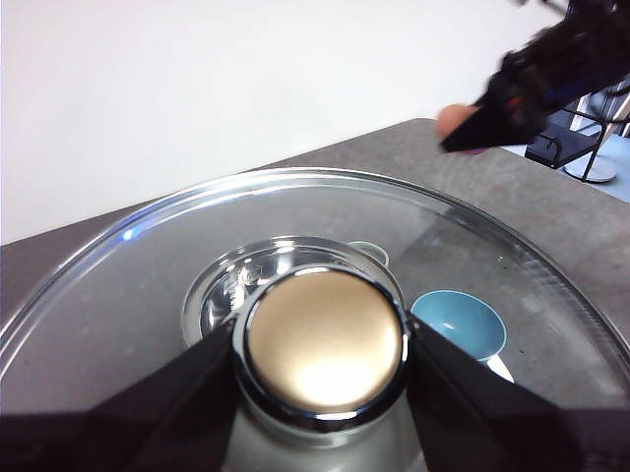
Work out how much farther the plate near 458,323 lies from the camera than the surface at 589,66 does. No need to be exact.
0.26 m
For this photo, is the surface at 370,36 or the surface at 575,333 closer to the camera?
the surface at 575,333
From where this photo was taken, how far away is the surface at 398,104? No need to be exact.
1.21 m
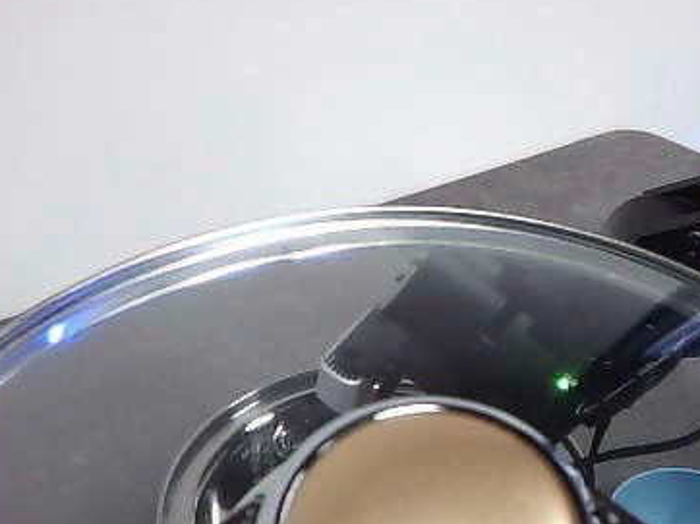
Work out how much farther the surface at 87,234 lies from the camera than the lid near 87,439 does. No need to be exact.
0.71 m
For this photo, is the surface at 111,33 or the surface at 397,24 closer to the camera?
the surface at 111,33
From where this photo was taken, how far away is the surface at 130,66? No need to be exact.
0.86 m
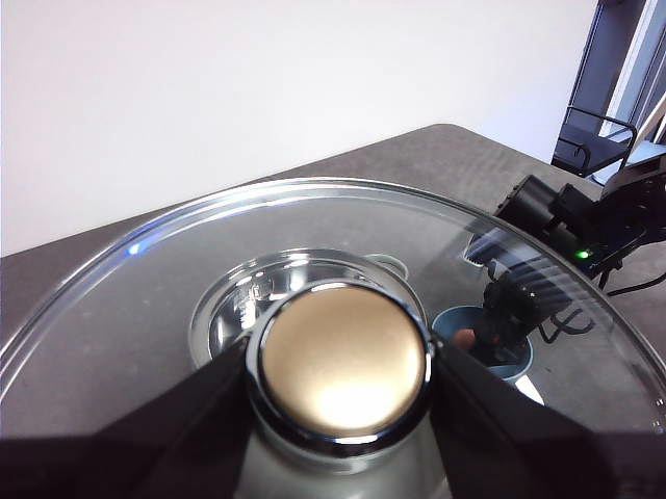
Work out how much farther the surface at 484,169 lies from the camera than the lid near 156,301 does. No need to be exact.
0.85 m
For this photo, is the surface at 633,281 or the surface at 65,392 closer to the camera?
the surface at 65,392
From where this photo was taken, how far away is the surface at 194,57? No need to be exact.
0.80 m
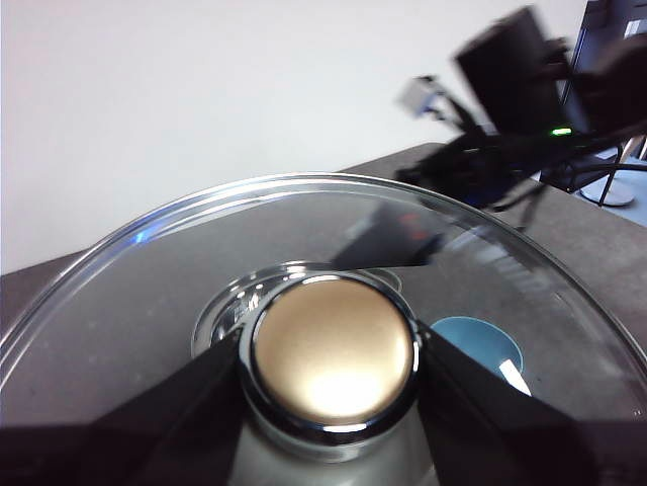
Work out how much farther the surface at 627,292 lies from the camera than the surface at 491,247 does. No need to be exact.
0.54 m
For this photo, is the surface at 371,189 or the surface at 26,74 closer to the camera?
the surface at 371,189
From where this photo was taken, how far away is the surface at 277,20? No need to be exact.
0.85 m
